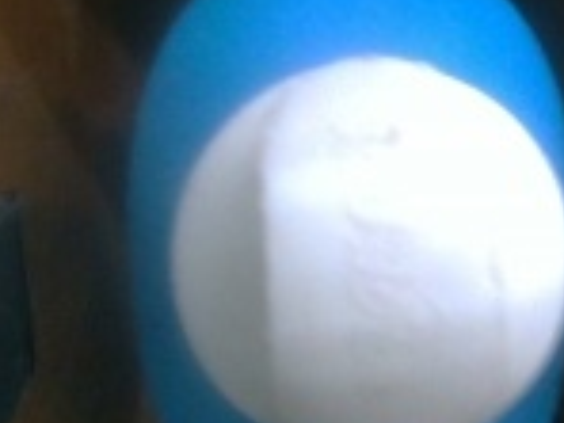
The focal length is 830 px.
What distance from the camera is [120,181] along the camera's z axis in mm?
176

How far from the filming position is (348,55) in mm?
86

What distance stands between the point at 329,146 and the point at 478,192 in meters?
0.011

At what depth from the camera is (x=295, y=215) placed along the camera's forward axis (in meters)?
0.060

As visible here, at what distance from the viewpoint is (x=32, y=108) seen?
0.137 metres

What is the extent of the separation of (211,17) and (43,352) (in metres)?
0.050

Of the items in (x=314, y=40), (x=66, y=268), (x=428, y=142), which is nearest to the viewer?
(x=428, y=142)

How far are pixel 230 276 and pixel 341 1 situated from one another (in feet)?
0.132

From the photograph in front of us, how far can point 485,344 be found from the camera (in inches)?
2.52

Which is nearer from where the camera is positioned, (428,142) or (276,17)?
(428,142)

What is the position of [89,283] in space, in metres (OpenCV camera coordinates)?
(-0.035, 0.013, 0.150)

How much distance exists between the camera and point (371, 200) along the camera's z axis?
0.196 ft

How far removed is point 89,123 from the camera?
16.4cm

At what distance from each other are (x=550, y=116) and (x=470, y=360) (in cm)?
3.8

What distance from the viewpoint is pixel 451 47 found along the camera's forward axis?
0.086m

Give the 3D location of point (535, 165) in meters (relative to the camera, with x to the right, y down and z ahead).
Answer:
(0.020, -0.004, 0.065)

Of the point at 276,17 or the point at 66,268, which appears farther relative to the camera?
the point at 66,268

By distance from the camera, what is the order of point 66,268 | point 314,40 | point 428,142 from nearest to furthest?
1. point 428,142
2. point 314,40
3. point 66,268

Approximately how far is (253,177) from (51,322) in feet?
0.220

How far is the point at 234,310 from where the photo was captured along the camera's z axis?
0.209 ft

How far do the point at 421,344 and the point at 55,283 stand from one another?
8.1 cm

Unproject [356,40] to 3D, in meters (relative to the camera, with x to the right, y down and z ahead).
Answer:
(0.008, -0.018, 0.087)
